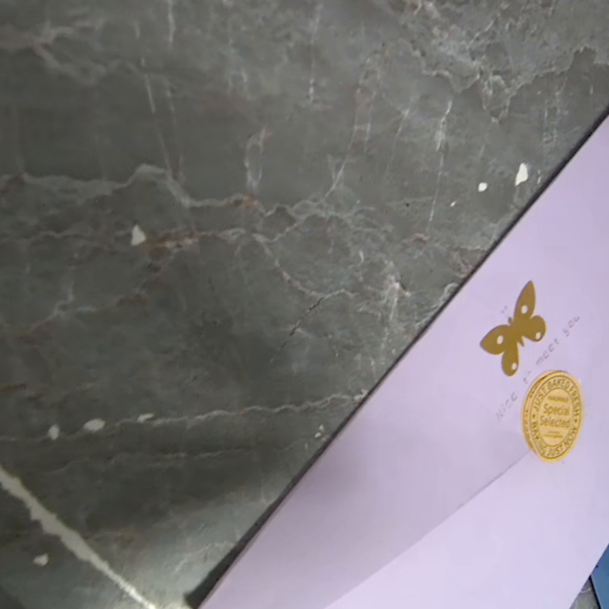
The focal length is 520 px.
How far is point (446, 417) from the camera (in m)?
0.140
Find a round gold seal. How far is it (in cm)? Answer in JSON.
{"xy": [553, 401], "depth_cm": 16.2}
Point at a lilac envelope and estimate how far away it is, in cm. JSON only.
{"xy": [430, 526], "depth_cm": 14.2}
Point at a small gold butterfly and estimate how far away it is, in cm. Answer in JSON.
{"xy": [527, 327], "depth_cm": 15.2}
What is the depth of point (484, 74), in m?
0.133
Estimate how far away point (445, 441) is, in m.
0.141
